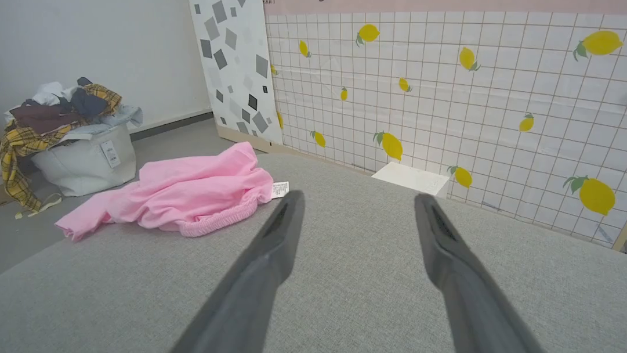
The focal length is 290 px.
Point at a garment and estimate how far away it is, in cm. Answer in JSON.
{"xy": [180, 195], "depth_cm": 35.4}
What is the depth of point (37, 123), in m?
0.991
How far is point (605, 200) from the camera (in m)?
0.701
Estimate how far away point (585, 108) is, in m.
0.657
